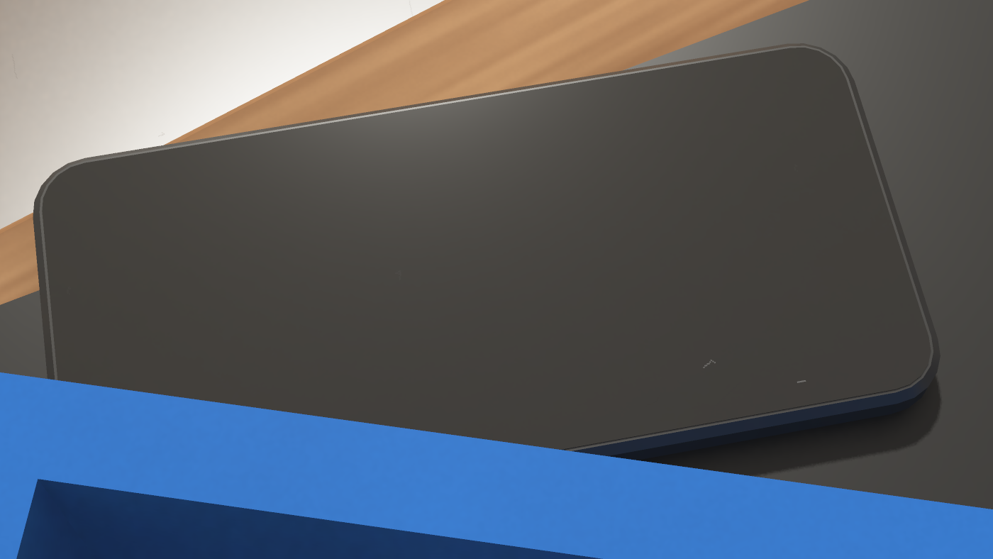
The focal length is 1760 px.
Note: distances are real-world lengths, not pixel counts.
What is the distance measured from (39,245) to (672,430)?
0.378ft

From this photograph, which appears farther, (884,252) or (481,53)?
(481,53)

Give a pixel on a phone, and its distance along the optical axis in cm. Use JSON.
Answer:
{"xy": [511, 263], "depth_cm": 30.7}

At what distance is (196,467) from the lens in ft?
0.57

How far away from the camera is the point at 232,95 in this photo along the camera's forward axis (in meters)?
1.18

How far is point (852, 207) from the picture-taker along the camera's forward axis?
31.2 cm

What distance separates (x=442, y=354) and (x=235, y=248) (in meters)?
0.04

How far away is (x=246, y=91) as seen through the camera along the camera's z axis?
117.9 cm

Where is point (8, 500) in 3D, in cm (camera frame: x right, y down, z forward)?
(-4.8, 2.2, 17.2)

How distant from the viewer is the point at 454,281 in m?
0.31

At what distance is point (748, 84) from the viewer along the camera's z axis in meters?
0.32

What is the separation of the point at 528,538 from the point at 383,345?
0.434ft

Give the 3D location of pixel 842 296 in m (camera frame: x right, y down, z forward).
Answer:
(0.060, 0.003, 0.305)

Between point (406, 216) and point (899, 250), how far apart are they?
0.09m

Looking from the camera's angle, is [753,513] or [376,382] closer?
[753,513]

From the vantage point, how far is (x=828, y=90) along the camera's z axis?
1.058 ft

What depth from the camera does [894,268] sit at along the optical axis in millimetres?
307

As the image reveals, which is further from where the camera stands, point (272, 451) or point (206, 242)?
point (206, 242)
